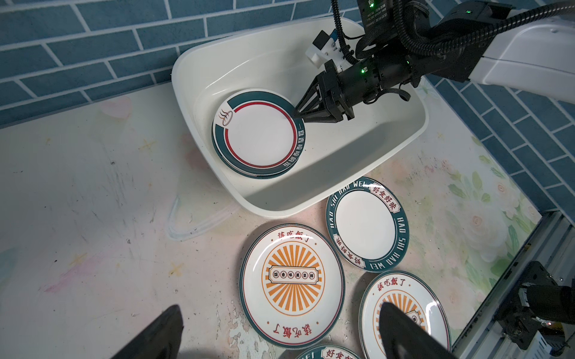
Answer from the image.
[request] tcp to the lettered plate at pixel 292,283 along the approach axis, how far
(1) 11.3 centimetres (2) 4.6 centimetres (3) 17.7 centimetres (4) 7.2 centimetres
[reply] (3) 17.7 centimetres
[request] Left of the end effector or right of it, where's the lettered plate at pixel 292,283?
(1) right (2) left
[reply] (1) right
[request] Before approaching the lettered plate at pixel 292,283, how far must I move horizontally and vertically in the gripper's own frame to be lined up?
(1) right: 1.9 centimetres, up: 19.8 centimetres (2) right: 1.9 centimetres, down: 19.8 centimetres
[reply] (2) right: 1.9 centimetres, down: 19.8 centimetres
